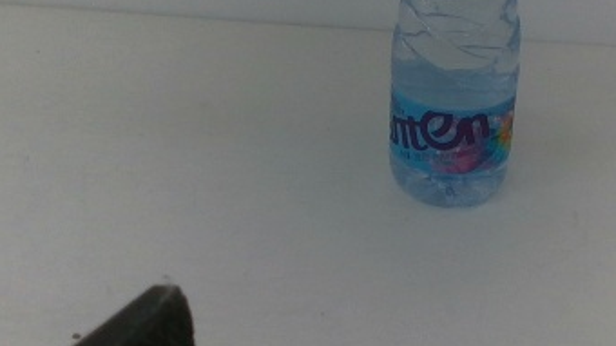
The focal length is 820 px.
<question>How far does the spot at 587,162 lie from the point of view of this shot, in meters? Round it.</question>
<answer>0.47</answer>
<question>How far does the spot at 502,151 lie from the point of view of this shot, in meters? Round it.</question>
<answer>0.42</answer>
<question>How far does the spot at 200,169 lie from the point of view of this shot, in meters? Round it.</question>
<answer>0.47</answer>
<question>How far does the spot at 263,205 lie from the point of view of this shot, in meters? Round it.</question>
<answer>0.44</answer>
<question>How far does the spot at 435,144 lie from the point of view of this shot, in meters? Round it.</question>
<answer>0.41</answer>
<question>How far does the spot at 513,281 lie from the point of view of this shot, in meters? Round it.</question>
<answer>0.38</answer>
